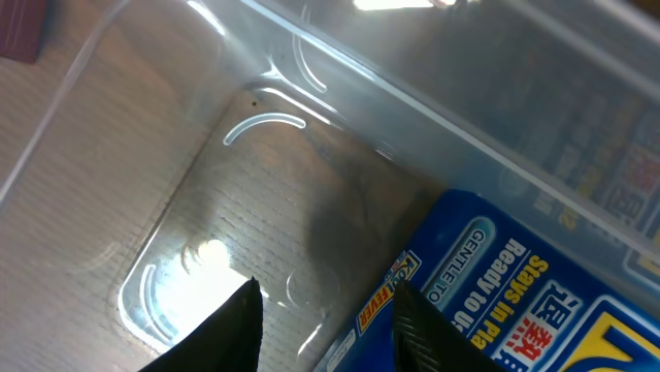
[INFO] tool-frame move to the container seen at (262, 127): Left by 2.5 cm, up by 3.8 cm and forward by 5.3 cm
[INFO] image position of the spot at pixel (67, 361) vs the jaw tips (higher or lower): Lower
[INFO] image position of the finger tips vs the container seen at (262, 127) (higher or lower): Lower
